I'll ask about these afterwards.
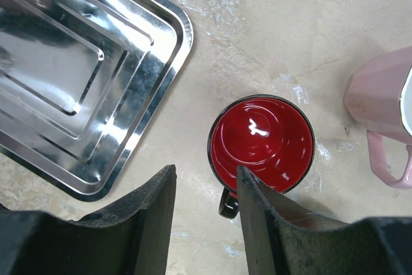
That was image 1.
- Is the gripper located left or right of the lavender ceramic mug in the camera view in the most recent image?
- Left
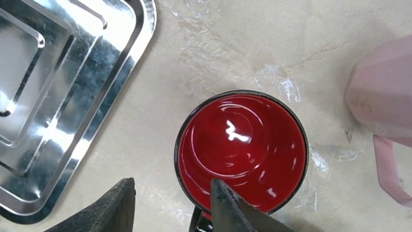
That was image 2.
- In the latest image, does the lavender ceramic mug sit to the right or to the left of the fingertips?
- Right
